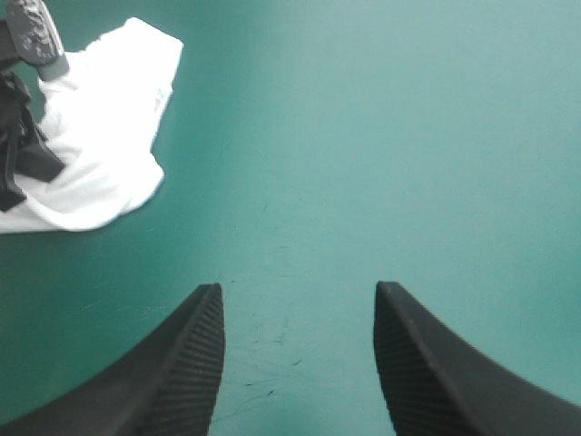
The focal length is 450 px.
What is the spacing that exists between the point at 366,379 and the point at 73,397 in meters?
0.357

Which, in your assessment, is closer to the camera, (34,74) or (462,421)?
(462,421)

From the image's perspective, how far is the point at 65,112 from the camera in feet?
1.226

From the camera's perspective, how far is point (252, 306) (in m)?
0.412

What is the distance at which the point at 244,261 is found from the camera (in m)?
0.431

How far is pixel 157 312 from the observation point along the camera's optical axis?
0.406 m

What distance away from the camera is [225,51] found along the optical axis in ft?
1.802

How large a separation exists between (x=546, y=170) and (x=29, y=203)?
50.9cm

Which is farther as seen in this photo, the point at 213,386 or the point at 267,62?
the point at 267,62

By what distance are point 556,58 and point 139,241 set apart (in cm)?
53.8

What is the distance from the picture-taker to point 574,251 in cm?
44.6

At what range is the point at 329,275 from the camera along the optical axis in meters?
0.428

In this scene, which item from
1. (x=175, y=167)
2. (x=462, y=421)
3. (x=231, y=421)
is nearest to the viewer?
(x=462, y=421)

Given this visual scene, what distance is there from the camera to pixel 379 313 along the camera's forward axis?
0.114 meters

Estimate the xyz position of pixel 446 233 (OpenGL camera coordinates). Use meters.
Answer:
(0.157, -0.037, -0.451)

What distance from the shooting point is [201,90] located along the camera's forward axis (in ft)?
1.711

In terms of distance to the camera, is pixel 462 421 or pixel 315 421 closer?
pixel 462 421

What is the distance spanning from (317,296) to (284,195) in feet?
0.358

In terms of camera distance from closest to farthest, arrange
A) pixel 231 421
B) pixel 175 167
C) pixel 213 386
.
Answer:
pixel 213 386
pixel 231 421
pixel 175 167

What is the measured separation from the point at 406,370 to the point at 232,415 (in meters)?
0.322

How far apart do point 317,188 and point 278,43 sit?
0.680 feet

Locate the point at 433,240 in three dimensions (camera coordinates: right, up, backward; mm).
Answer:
(143, -43, -447)

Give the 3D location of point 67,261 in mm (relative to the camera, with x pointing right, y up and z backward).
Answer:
(-208, -60, -424)
